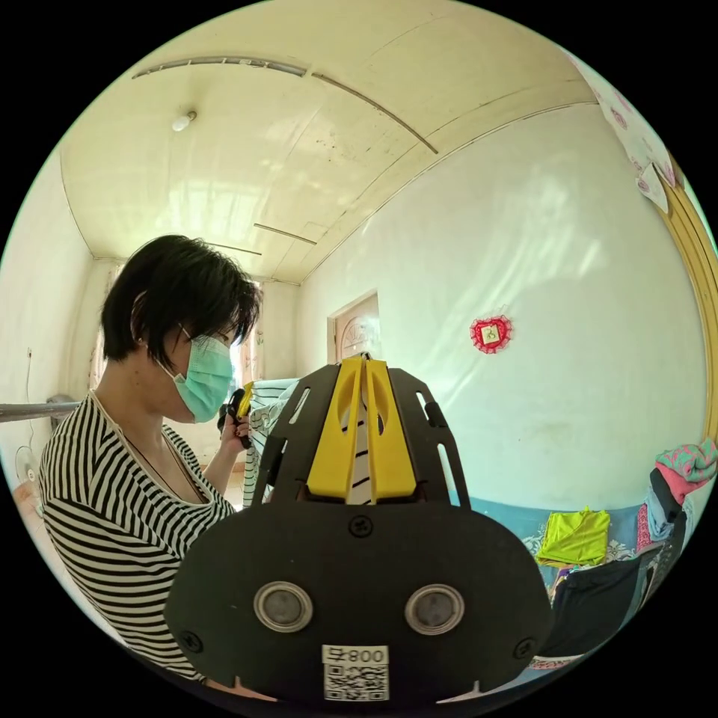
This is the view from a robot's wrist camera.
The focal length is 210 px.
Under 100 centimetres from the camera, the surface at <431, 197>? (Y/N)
N

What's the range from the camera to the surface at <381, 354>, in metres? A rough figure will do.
2.59 metres

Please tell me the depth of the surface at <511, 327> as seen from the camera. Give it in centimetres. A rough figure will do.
132 centimetres

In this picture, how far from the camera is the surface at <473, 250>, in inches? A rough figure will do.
59 inches

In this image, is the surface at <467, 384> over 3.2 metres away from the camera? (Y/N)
N

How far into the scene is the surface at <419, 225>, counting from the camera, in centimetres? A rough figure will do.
192 centimetres

